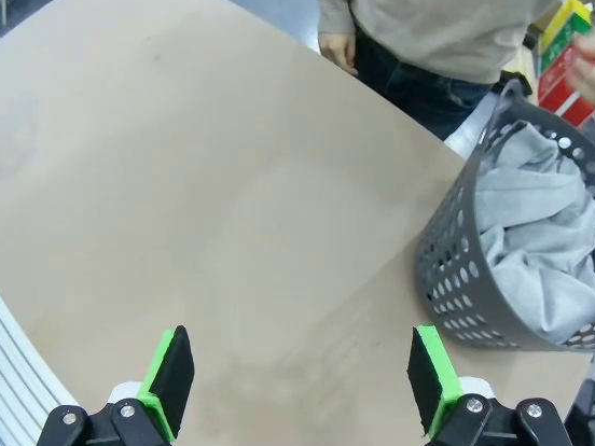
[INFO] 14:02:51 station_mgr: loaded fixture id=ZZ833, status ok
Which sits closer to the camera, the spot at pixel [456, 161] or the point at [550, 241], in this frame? point at [550, 241]
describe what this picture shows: A gripper with black and green fingertips is over a mostly bare tan table, with a grey perforated basket of grey fabric on the right and a person standing at the far edge.
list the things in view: Two gripper fingers, a tan tabletop, a grey basket with grey cloth in it, a person, some colorful items at the top right and a white ridged object at the lower left.
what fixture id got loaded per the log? ZZ833
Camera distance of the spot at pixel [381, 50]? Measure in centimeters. 65.3
